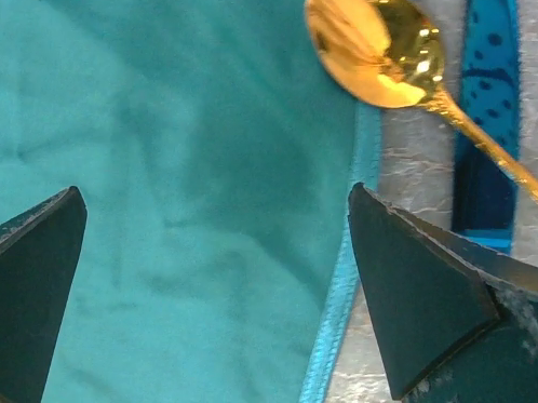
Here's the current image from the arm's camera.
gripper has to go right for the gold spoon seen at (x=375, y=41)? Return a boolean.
True
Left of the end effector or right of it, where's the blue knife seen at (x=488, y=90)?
The blue knife seen at (x=488, y=90)? right.
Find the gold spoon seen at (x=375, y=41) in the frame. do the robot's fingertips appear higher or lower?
In the frame, the robot's fingertips appear lower than the gold spoon seen at (x=375, y=41).
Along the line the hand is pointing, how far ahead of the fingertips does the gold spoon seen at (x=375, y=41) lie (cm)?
4.0 cm in the pointing direction.
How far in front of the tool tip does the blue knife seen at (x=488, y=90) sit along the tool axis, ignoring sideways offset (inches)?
1.2 in from the fingertips.
